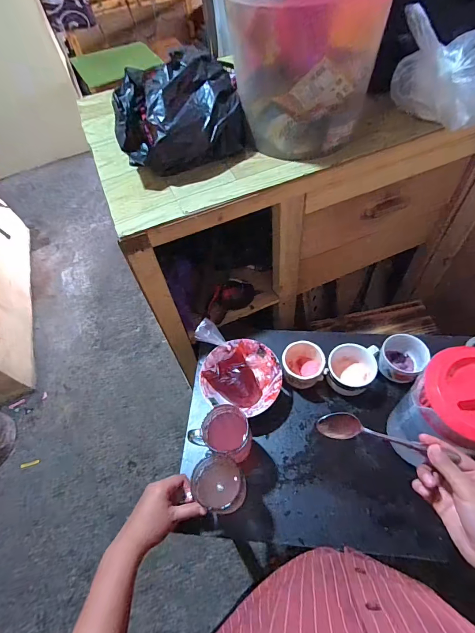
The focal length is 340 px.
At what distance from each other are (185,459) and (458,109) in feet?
2.520

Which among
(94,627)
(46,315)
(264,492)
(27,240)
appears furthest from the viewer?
(27,240)

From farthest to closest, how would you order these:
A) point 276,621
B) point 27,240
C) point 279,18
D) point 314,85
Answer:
point 27,240 > point 314,85 > point 279,18 > point 276,621

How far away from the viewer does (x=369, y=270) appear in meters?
1.035

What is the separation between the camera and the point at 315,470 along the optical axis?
0.616m

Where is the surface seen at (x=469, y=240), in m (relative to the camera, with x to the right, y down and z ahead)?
(0.586, -0.191, 0.868)

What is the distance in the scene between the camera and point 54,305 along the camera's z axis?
6.327ft

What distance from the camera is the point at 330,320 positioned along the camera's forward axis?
3.161 ft

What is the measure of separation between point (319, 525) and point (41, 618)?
1.246 m

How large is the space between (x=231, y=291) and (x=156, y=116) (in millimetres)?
408

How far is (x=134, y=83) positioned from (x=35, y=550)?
1.579 metres

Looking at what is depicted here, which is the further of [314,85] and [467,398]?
[314,85]

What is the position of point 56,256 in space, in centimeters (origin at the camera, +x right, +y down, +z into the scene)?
(-113.8, -37.8, 216.4)

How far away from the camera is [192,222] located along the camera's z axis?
0.571m

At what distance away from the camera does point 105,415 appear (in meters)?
1.550

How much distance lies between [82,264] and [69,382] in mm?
804

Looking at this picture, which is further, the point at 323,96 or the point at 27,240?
the point at 27,240

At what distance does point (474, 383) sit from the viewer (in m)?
0.434

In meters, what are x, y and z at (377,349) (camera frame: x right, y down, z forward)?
(0.268, 0.063, 0.662)

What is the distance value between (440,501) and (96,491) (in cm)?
133.7

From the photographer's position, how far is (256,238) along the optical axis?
0.884 m

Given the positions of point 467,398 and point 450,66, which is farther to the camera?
point 450,66

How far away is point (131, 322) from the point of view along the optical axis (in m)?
1.787
